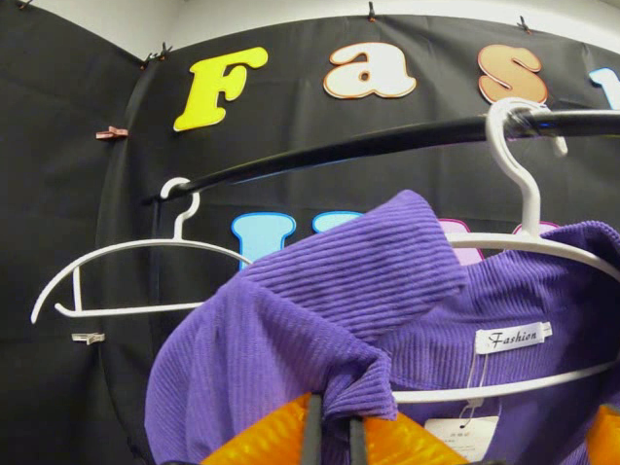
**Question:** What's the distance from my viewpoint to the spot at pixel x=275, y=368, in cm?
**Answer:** 12.4 centimetres.

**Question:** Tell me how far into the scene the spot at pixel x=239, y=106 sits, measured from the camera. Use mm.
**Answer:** 796 millimetres.

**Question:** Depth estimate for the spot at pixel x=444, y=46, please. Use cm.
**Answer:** 68.1 centimetres.

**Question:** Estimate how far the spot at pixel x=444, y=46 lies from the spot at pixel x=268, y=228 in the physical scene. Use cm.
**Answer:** 76.5 centimetres.

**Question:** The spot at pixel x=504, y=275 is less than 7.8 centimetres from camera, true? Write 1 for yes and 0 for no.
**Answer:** 0

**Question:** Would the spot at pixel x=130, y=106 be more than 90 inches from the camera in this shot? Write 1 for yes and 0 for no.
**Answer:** 0

